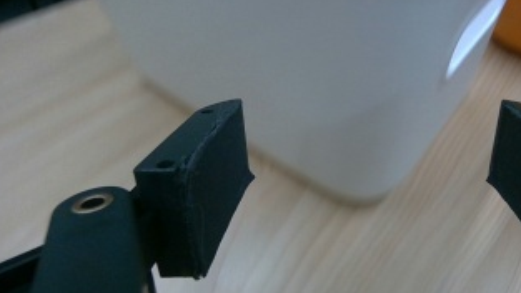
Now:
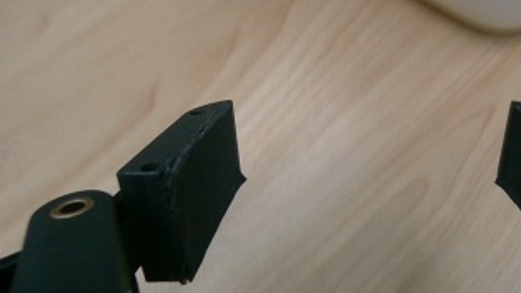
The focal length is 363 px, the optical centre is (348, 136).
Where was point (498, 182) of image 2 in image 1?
on the gripper
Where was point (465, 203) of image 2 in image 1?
out of view
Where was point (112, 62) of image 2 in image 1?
out of view
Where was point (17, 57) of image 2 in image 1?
out of view
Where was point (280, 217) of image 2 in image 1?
out of view
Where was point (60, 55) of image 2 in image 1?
out of view
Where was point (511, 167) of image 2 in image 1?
on the gripper
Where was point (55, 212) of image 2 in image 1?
on the gripper
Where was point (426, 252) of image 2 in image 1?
out of view
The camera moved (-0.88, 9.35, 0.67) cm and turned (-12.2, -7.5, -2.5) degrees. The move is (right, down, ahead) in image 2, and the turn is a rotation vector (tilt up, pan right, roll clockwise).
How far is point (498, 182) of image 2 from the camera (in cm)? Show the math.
In image 1: it moves with the camera, so can't triangulate
Estimated depth ≈ 9.8 cm
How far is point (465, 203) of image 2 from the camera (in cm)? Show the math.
In image 1: out of view, so can't triangulate
Estimated depth ≈ 15.0 cm
